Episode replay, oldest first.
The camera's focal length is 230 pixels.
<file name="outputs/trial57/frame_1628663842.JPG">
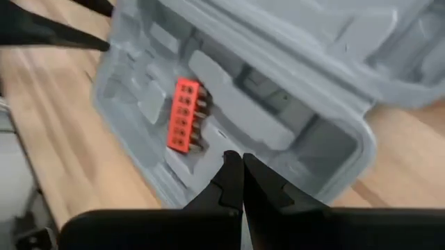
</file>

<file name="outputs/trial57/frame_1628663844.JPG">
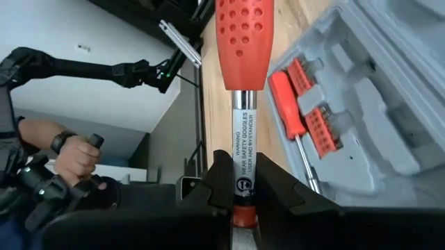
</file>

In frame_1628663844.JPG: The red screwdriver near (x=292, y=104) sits 25 cm from the camera.
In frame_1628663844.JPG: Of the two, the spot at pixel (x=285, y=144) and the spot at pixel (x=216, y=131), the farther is the spot at pixel (x=216, y=131).
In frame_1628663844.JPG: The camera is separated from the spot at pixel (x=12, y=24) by 185 cm.
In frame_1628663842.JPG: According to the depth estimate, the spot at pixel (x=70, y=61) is 29 cm from the camera.
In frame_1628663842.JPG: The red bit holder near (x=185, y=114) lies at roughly 17 cm from the camera.
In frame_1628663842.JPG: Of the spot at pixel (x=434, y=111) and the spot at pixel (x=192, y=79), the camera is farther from the spot at pixel (x=192, y=79).
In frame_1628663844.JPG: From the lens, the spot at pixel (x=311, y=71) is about 24 cm away.
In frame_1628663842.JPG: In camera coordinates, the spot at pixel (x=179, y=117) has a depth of 17 cm.
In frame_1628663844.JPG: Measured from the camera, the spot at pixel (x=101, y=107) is 293 cm away.
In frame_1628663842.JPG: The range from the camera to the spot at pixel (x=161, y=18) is 18 cm.
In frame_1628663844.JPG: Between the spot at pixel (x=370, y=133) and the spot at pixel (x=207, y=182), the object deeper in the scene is the spot at pixel (x=370, y=133).
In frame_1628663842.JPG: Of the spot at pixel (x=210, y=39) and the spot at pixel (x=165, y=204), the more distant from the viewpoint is the spot at pixel (x=165, y=204).
